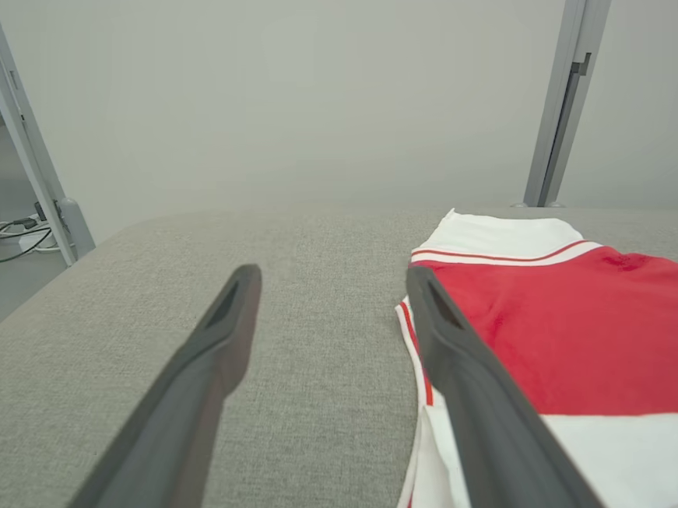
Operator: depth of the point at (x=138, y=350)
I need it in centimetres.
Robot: In this image, the depth of the point at (x=138, y=350) is roughly 26.6cm.
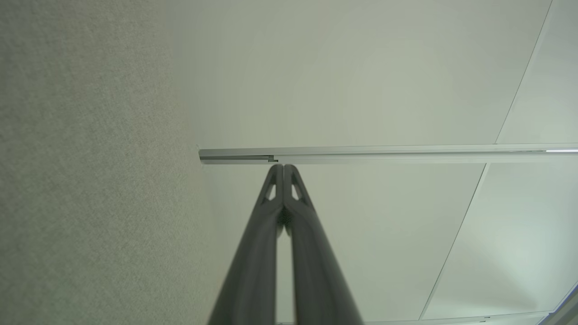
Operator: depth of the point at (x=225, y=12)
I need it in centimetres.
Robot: In this image, the depth of the point at (x=225, y=12) is roughly 57.2cm.
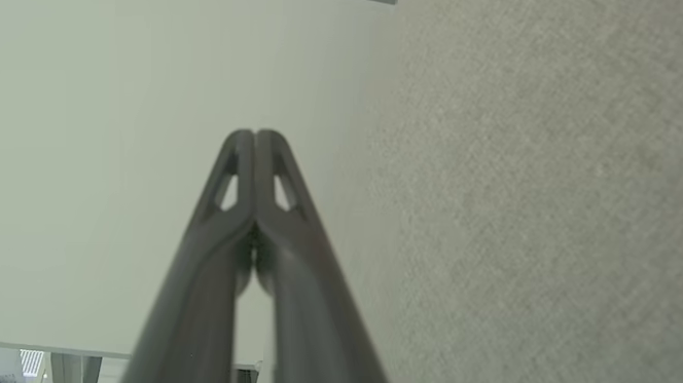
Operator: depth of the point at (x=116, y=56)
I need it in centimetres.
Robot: In this image, the depth of the point at (x=116, y=56) is roughly 69.5cm.
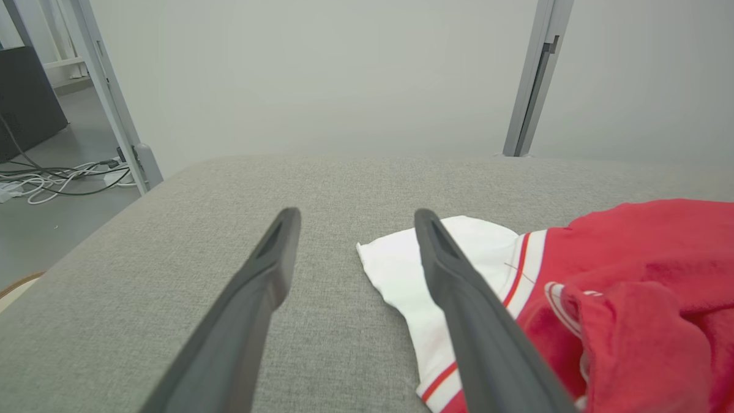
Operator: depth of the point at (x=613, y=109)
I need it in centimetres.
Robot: In this image, the depth of the point at (x=613, y=109) is roughly 66.0cm.
